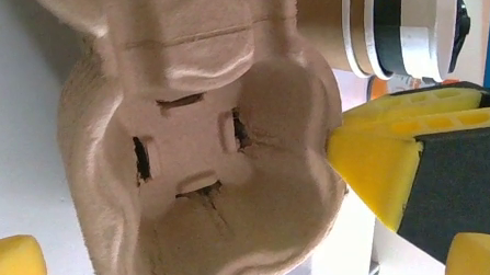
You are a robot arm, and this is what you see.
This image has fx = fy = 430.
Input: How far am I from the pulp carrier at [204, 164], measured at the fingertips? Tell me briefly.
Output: 7.7 cm, roughly.
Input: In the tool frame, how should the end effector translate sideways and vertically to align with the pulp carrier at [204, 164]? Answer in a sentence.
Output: It's 1.5 cm left and 2.5 cm down in the gripper's frame.
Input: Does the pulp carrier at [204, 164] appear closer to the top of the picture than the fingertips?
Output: Yes.
